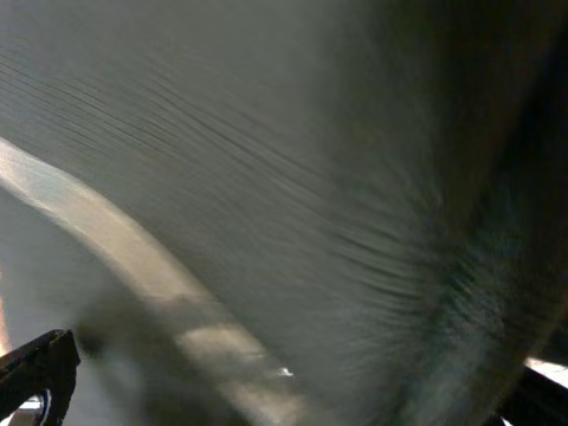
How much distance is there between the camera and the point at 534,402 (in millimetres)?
67

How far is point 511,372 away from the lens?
0.241ft

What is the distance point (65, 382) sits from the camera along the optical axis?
0.287 feet

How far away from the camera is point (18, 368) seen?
7.0cm
